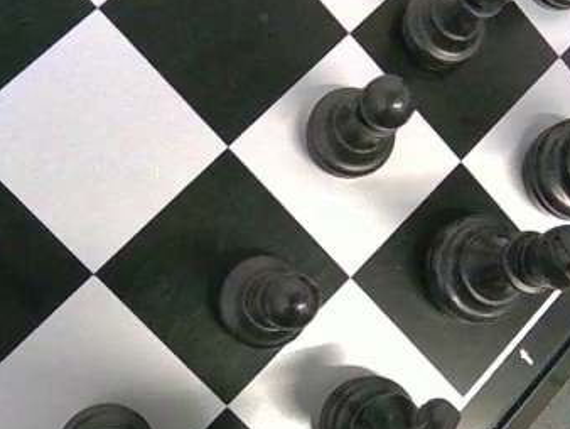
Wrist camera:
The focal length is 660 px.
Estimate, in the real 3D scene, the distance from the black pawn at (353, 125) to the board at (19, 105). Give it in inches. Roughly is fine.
2 inches.

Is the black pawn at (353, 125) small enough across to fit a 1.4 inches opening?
Yes.

